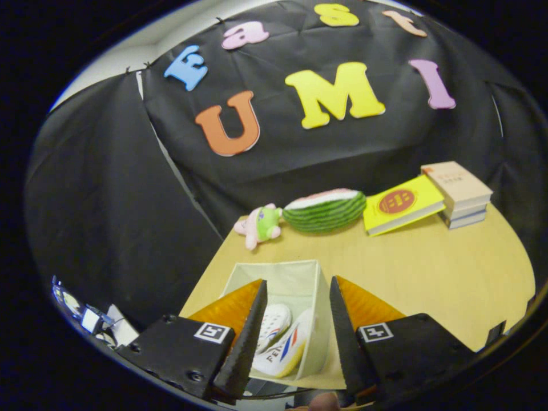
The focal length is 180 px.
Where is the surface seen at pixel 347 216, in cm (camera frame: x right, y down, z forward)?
(22.4, 3.7, 53.4)

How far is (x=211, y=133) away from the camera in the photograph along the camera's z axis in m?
0.753

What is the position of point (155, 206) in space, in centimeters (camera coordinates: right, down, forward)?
(-62.8, 0.3, 81.8)

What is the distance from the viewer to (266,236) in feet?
2.073

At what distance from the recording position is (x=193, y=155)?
32.68 inches

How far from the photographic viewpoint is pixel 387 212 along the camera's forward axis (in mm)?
494

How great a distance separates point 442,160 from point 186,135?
1.215m

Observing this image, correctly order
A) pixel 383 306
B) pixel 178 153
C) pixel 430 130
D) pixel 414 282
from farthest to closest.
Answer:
pixel 178 153 > pixel 430 130 > pixel 414 282 > pixel 383 306

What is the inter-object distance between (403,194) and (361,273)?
1.088 feet

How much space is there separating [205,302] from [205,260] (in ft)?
1.908

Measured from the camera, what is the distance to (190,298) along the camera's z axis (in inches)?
20.63

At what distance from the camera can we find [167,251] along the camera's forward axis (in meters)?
0.850

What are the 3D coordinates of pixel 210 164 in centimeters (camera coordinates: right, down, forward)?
(-31.3, -23.0, 84.5)

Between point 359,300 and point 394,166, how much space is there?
29.36 inches

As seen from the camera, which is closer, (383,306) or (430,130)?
(383,306)

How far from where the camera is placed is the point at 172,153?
0.848 metres

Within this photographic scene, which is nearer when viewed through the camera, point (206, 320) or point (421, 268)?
point (206, 320)

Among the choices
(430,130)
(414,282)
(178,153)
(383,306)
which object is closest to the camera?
(383,306)

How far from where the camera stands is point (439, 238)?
0.367m

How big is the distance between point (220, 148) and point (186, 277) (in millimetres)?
832

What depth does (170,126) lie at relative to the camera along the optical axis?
2.430 ft

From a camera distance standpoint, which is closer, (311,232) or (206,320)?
(206,320)

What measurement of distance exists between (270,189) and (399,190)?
54.9 centimetres
